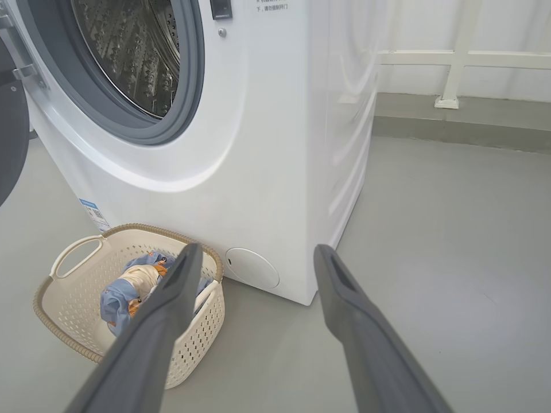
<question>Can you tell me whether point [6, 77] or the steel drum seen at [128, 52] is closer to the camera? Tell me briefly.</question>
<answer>Point [6, 77] is the nearer one.</answer>
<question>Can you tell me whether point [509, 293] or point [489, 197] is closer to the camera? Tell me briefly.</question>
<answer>Point [509, 293] is the nearer one.</answer>
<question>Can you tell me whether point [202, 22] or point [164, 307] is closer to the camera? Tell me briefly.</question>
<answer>Point [164, 307] is the nearer one.</answer>
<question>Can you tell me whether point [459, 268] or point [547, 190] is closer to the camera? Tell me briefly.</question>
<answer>Point [459, 268] is the nearer one.</answer>
